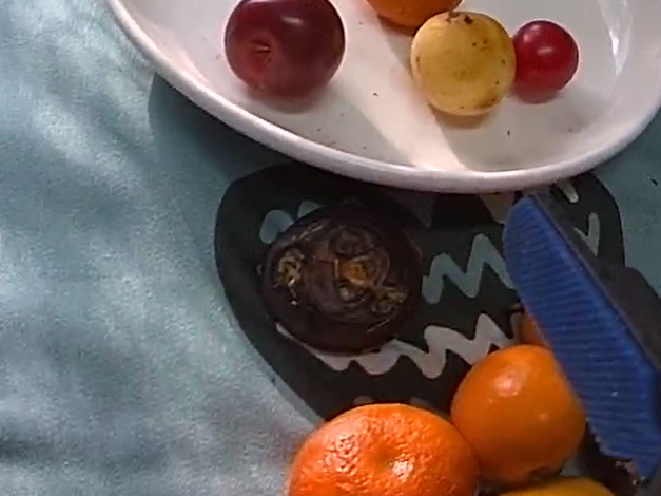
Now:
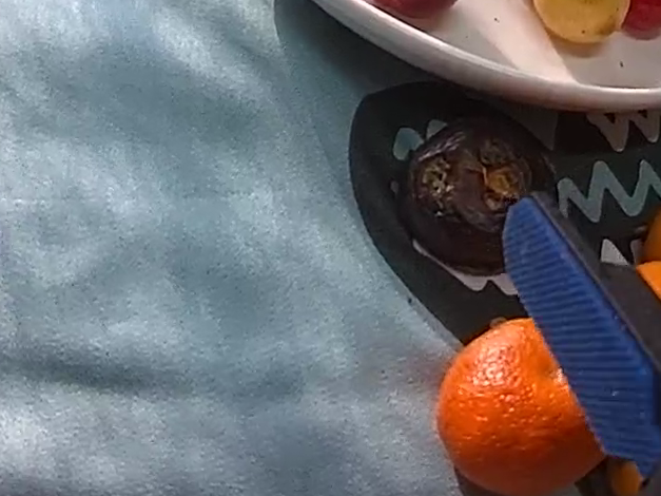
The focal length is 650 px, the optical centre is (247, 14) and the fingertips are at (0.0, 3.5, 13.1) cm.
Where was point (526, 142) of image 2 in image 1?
[392, 227]
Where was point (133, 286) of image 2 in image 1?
[12, 365]
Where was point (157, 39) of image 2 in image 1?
[37, 128]
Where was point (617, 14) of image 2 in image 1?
[498, 87]
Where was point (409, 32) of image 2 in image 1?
[265, 127]
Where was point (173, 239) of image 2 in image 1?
[48, 321]
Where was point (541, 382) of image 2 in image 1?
[378, 472]
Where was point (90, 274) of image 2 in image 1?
out of view
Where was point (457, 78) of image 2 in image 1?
[323, 165]
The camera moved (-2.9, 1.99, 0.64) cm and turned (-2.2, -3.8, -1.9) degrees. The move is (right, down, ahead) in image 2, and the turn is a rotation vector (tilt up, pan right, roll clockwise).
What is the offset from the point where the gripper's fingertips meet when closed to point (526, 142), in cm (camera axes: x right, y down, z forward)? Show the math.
Match in image 1: (392, 227)
Lens distortion: too large to triangulate
Depth: about 17.0 cm
Right of the camera: about 7.9 cm
Down from the camera: about 3.6 cm
From the fingertips = (right, down, depth) - fingertips = (7.9, 3.6, 17.0) - (0.0, 3.5, 13.1) = (7.9, 0.1, 3.9) cm
Would closing now pinch that exact spot? no
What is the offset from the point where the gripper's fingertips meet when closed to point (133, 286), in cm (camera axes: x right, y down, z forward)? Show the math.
Match in image 1: (12, 365)
Lens distortion: too large to triangulate
Depth: about 15.3 cm
Right of the camera: about -2.9 cm
Down from the camera: about 6.9 cm
From the fingertips = (right, down, depth) - fingertips = (-2.9, 6.9, 15.3) - (0.0, 3.5, 13.1) = (-2.9, 3.4, 2.2) cm
Would closing now pinch that exact spot? no
